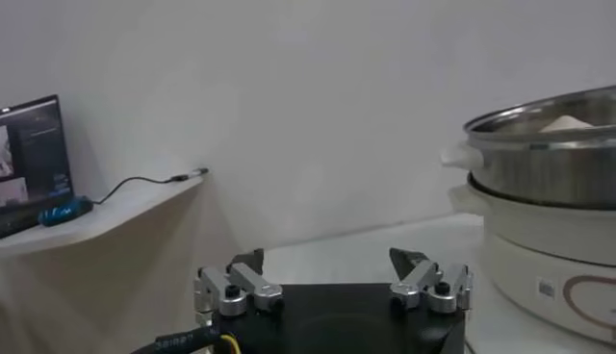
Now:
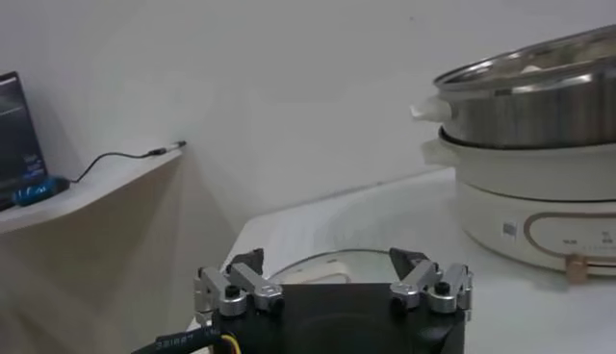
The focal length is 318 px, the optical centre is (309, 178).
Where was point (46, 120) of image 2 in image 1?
[78, 141]
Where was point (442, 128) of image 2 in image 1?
[471, 174]
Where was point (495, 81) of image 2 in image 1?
[530, 135]
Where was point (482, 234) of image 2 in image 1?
[514, 290]
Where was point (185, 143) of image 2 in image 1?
[207, 171]
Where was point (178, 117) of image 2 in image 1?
[203, 145]
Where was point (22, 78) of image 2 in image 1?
[61, 101]
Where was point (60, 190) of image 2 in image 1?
[84, 212]
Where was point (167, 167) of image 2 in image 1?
[188, 194]
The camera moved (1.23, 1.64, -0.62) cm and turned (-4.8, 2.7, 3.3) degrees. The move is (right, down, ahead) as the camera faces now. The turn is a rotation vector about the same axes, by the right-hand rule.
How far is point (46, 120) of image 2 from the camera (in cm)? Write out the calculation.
In image 1: (78, 141)
Lens distortion: small
Without the rotation = (78, 141) rotated by (4.8, -2.7, -3.3) degrees = (49, 126)
Parallax in y = 126 - 120 = 6 px, too small to triangulate
Depth ≈ 73.3 cm
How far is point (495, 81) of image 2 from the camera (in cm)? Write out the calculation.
In image 1: (530, 135)
Lens distortion: small
Without the rotation = (530, 135) rotated by (4.8, -2.7, -3.3) degrees = (508, 97)
Parallax in y = 97 - 81 = 16 px
Pixels from centre = 97 - 178 = -81 px
Depth = (focal length · move down - pixels from centre · move ahead) / parallax = (318 · 1.64 - (-81) · (-0.62)) / 16 = (521.52 - 50.22) / 16 = 471.3 / 16 = 29.5 cm
